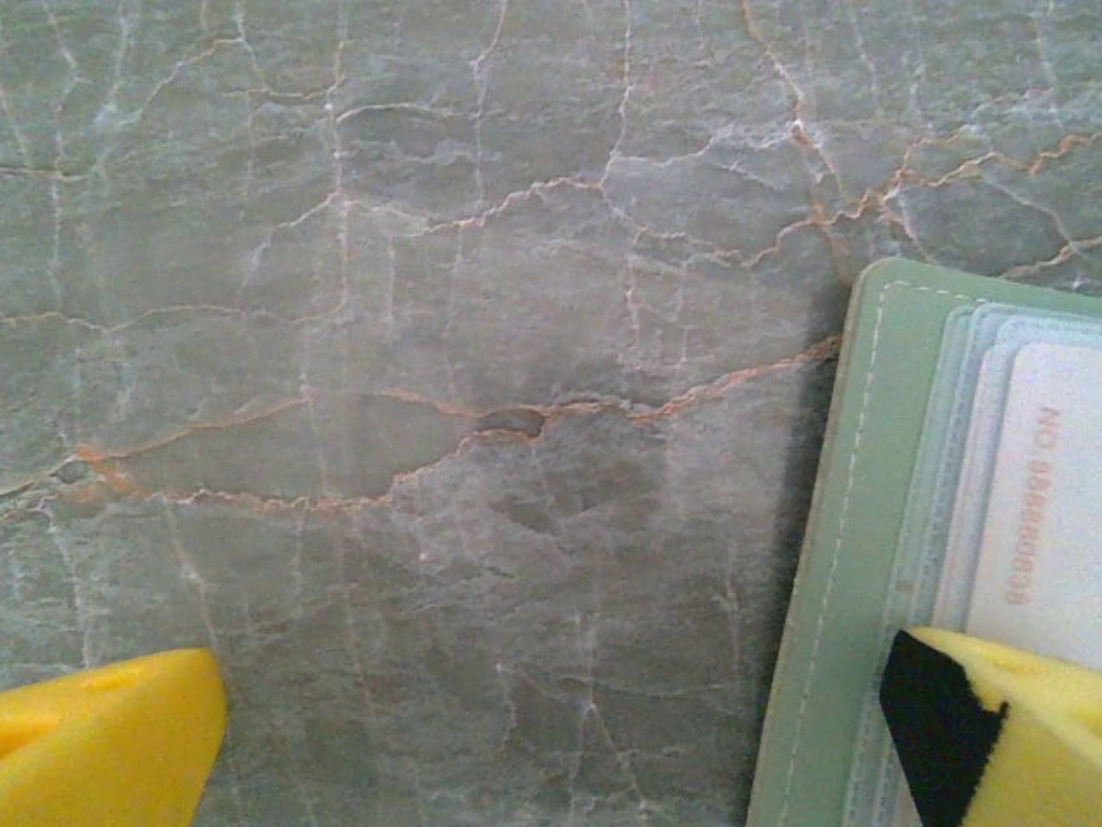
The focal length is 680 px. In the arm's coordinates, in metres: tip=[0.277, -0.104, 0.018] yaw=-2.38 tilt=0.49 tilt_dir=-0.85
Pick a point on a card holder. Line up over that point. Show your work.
Card holder: pixel (861, 569)
Going straight down, the gripper lands at: (550, 646)
Offset right in the image ≈ 0.044 m
Offset up in the image ≈ 0.012 m
Image right, in the arm's axes = (cos(yaw), sin(yaw)) = (cos(-2.38), sin(-2.38)) = (-0.724, -0.690)
Image up, in the arm's axes = (-sin(yaw), cos(yaw)) = (0.690, -0.724)
Move = offset right * image right + offset up * image up = 0.044 * (-0.724, -0.690) + 0.012 * (0.690, -0.724) = (-0.024, -0.039) m
Target = tip + move = (0.277, -0.104) + (-0.024, -0.039) = (0.253, -0.143) m
Length of the move = sqrt((-0.024)^2 + (-0.039)^2) = 0.046 m
Already lined up (within 0.02 m)? 0.046 >= 0.02, so no
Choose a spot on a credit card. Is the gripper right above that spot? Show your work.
Credit card: pixel (1051, 500)
Going straight down, the gripper lands at: (550, 646)
Offset right in the image ≈ 0.069 m
Offset up in the image ≈ 0.022 m
Image right, in the arm's axes = (cos(yaw), sin(yaw)) = (cos(-2.38), sin(-2.38)) = (-0.724, -0.690)
Image up, in the arm's axes = (-sin(yaw), cos(yaw)) = (0.690, -0.724)
Move = offset right * image right + offset up * image up = 0.069 * (-0.724, -0.690) + 0.022 * (0.690, -0.724) = (-0.035, -0.064) m
Target = tip + move = (0.277, -0.104) + (-0.035, -0.064) = (0.242, -0.168) m
Length of the move = sqrt((-0.035)^2 + (-0.064)^2) = 0.073 m
Lined up (within 0.02 m)? 0.073 >= 0.02, so no
